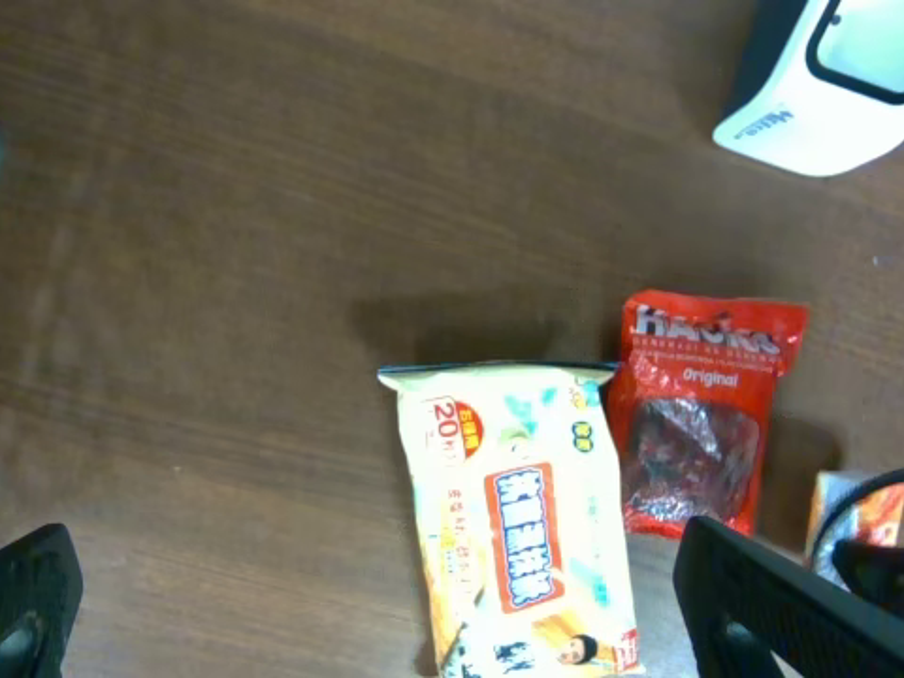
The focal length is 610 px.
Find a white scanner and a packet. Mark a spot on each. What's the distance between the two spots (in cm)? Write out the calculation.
White scanner: at (846, 63), depth ≈ 32.5 cm
Packet: at (507, 445), depth ≈ 34.3 cm
Difference in the image plane ≈ 27.5 cm
Depth difference = 34.3 - 32.5 = 1.8 cm
Distance = √(difference in the image plane² + depth difference²) = √(27.5² + 1.8²) = 27.6 cm
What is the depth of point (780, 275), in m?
0.398
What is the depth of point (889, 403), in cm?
40.7
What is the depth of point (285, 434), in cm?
37.2
